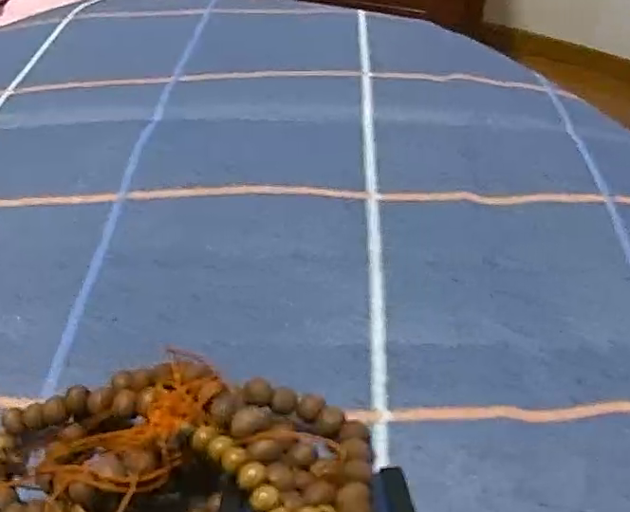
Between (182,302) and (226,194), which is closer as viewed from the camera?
(182,302)

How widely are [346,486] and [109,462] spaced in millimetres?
52

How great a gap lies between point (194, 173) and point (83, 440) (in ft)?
0.395

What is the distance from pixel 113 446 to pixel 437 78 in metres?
0.228

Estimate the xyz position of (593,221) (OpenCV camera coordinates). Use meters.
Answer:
(0.103, -0.015, 0.200)

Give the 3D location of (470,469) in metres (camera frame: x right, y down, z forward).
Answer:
(0.039, 0.052, 0.134)

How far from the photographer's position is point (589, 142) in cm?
23.7

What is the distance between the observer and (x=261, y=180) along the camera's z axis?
216mm

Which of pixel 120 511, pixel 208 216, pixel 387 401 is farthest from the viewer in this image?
pixel 208 216

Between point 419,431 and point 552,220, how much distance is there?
0.336 ft

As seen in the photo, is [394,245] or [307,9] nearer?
[394,245]

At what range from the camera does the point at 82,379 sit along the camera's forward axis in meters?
0.153

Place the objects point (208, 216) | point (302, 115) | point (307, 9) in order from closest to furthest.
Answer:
point (208, 216) < point (302, 115) < point (307, 9)

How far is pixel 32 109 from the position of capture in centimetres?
26.1

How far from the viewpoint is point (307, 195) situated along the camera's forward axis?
210mm

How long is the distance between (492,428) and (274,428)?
60 millimetres

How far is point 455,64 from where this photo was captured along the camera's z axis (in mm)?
287

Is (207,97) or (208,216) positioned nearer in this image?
(208,216)

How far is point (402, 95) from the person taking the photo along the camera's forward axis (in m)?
0.261

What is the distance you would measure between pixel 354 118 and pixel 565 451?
0.164m

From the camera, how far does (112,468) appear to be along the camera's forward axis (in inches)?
4.54

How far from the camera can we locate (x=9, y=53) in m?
0.305

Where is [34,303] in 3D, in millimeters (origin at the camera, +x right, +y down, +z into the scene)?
(-91, 13, 174)
